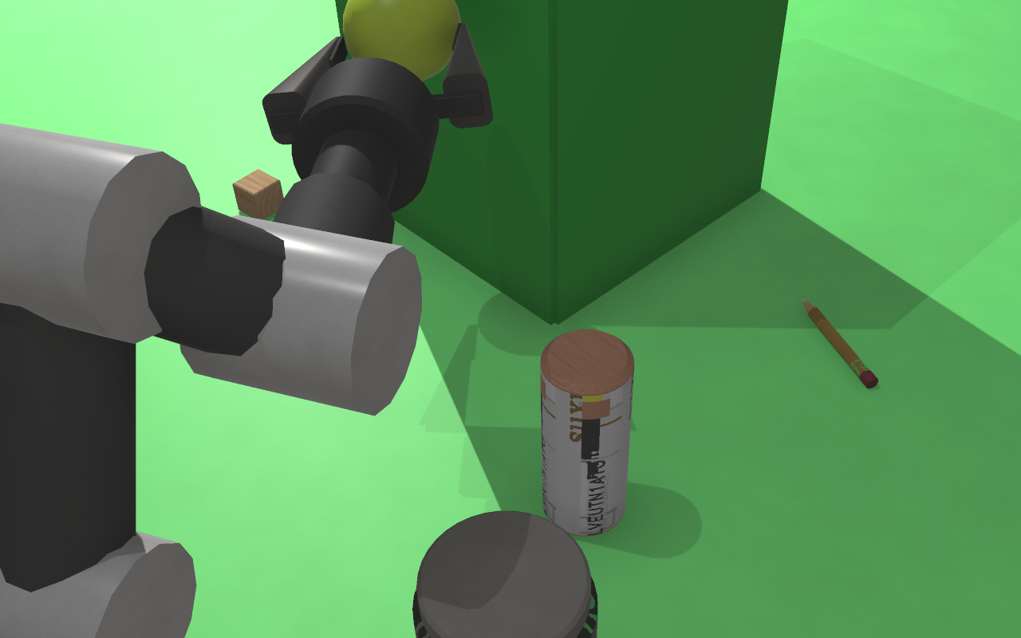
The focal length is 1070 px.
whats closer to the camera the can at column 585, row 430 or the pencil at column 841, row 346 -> The can is closer.
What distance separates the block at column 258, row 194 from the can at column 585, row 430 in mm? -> It comes to 442 mm.
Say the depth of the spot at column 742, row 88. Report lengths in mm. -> Close to 845 mm.
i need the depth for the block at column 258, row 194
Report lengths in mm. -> The block at column 258, row 194 sits about 921 mm away.
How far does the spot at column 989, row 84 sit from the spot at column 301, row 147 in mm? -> Roughly 799 mm.
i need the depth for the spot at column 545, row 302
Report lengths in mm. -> Maybe 814 mm.
